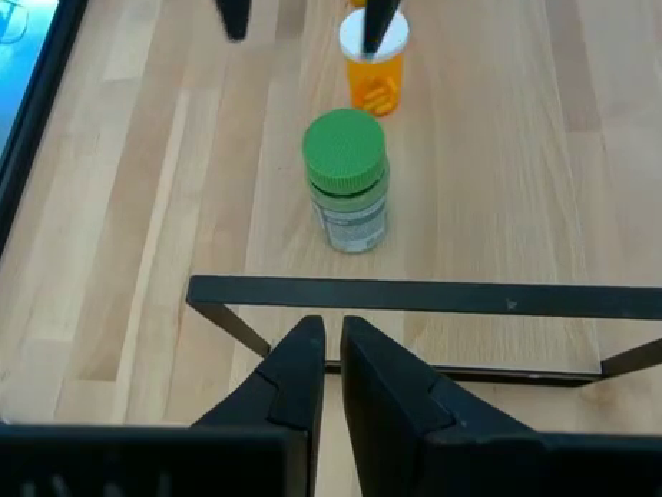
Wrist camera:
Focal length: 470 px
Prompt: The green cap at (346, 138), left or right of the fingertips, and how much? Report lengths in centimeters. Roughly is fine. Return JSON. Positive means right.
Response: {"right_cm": 2}

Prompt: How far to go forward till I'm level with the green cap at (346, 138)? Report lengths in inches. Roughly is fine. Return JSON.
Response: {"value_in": 6}

